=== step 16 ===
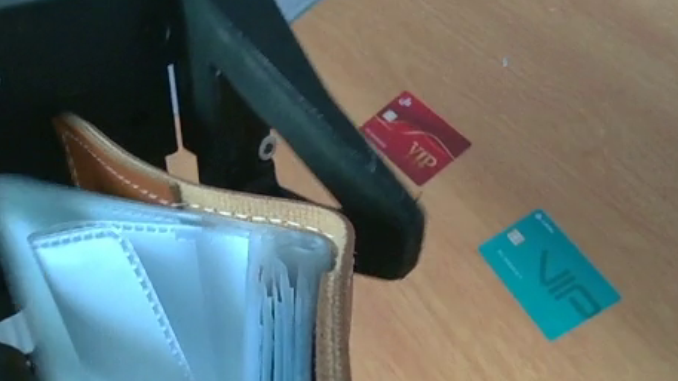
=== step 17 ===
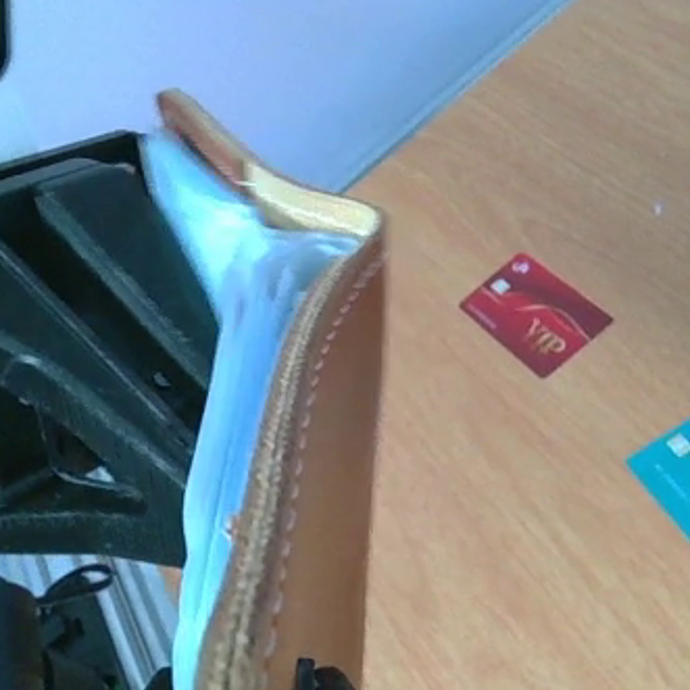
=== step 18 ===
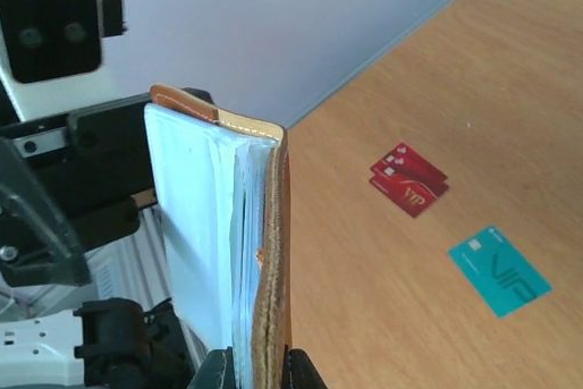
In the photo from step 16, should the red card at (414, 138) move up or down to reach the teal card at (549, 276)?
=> down
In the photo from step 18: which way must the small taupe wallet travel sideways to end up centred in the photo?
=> right
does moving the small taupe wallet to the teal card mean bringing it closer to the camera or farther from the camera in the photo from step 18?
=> farther
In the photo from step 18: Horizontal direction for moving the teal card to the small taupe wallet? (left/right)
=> left
